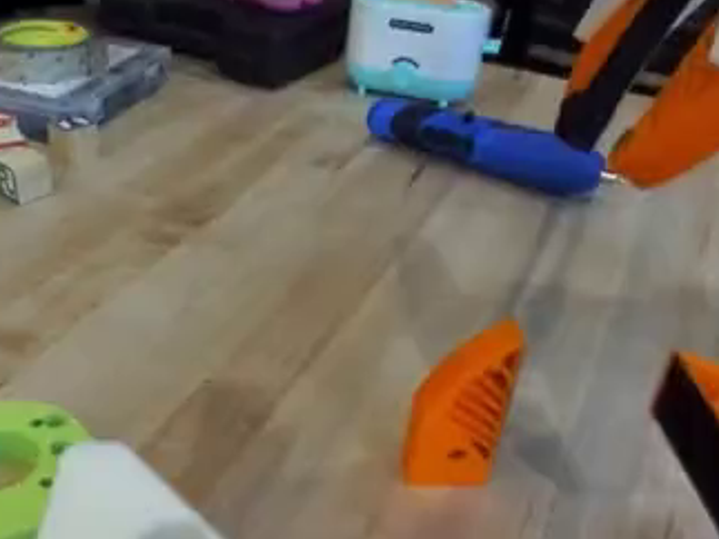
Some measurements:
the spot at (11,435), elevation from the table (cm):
1.6
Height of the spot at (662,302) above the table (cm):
0.0
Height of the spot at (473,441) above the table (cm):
3.1
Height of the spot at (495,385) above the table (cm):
6.3
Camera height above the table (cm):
28.6
